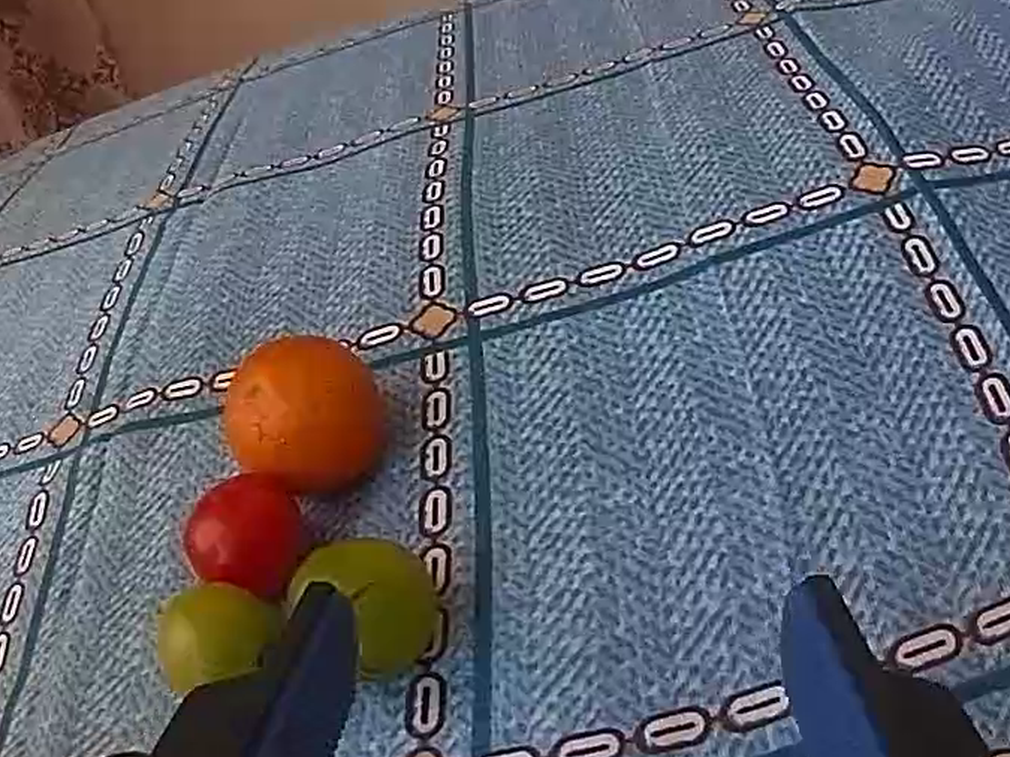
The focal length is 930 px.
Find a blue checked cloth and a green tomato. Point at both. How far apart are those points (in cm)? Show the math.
Blue checked cloth: at (931, 256), depth ~ 21.7 cm
Green tomato: at (391, 593), depth ~ 16.7 cm
Gap across the image ~ 14.2 cm
Depth gap = 21.7 - 16.7 = 5.0 cm
Distance = sqrt(gap across the image**2 + depth gap**2) = sqrt(14.2**2 + 5.0**2) = 15.1 cm
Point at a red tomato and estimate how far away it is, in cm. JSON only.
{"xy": [241, 539], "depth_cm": 18.6}
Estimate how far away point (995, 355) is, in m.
0.191
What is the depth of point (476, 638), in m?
0.179
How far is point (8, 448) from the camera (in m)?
0.262
